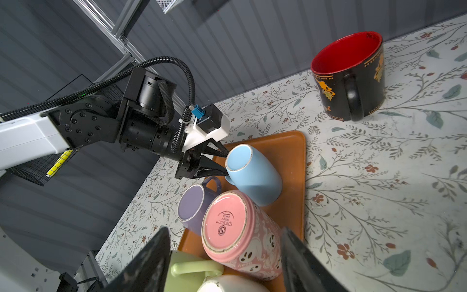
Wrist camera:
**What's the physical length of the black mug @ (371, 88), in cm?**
14.8 cm

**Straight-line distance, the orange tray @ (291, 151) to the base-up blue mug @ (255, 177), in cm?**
13.2 cm

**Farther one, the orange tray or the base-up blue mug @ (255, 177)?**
the orange tray

